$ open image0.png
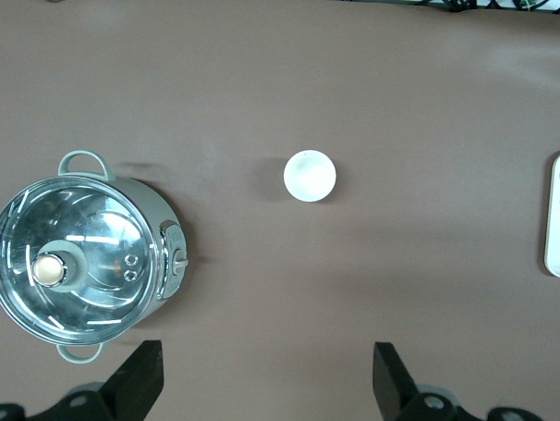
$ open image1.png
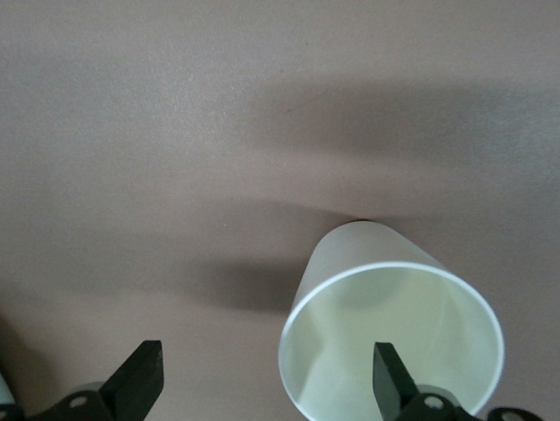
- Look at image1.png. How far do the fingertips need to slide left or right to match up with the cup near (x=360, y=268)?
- About 1.3 in right.
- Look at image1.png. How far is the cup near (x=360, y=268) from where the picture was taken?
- Roughly 4.5 in from the viewpoint.
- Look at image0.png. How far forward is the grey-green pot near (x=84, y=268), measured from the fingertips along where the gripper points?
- Close to 12.1 in.
